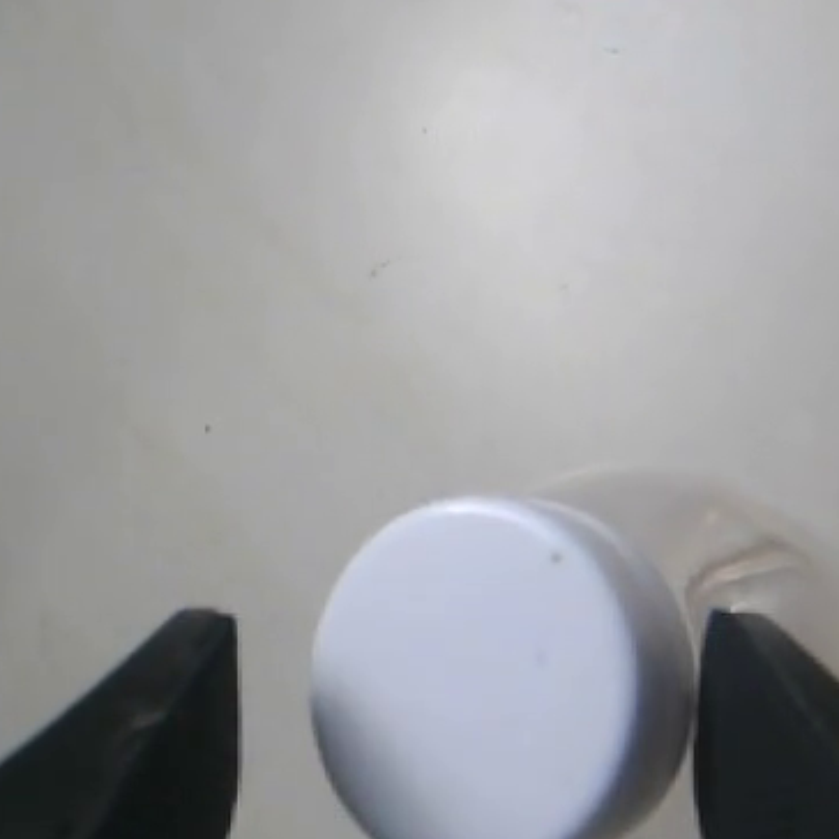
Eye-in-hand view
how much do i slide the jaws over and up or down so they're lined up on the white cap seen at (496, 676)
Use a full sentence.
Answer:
In the wrist camera view, aligning the jaws with the white cap seen at (496, 676) takes a move of 0.002 m to the right and 0.007 m up.
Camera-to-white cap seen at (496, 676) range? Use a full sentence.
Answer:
From the lens, the white cap seen at (496, 676) is about 0.110 m away.
